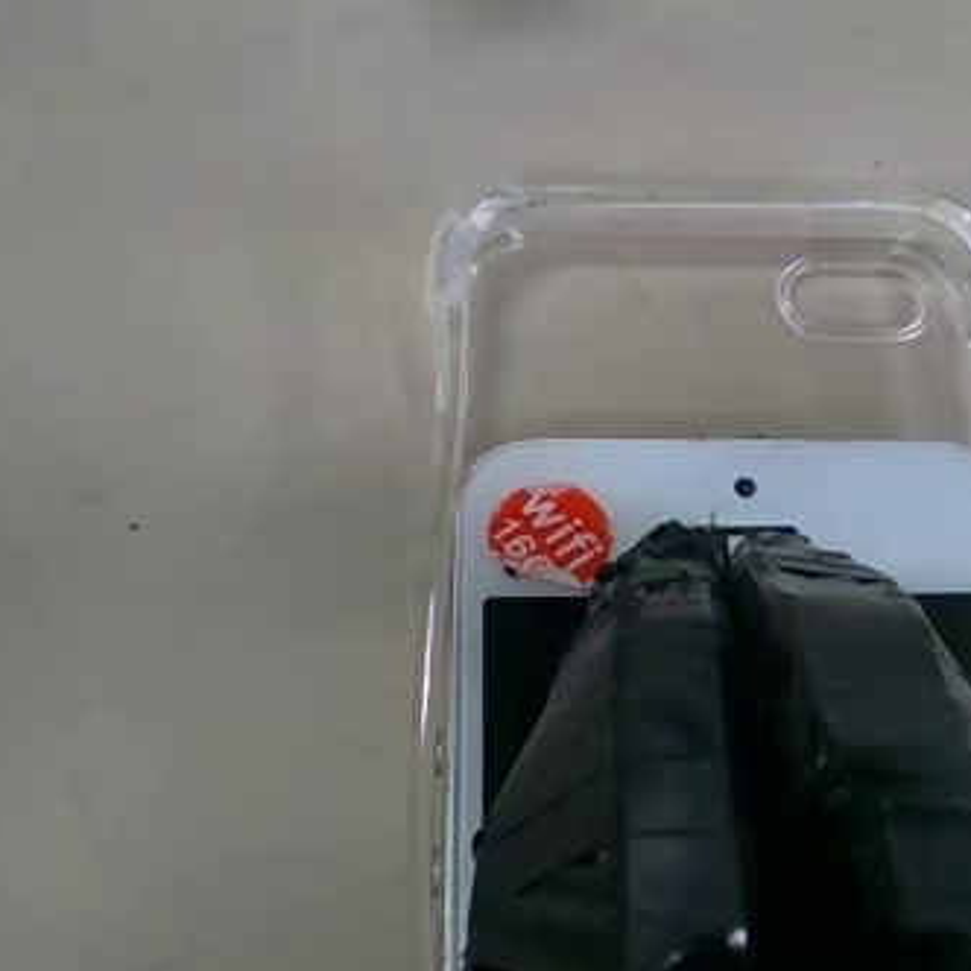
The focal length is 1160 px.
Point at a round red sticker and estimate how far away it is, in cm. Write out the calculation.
Position in the image: (548, 530)
Endpoints: (493, 517), (610, 544)
Apparent size = √((610 - 493)² + (544 - 517)²) = 120 px
True size ≈ 1.1 cm
Depth = focal length · true size / apparent size = 1160 · 1.1 / 120 = 10.6 cm
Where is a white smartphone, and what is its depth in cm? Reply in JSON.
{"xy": [931, 516], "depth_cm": 10.8}
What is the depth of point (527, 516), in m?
0.10
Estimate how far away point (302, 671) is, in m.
0.11
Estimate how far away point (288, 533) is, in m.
0.11
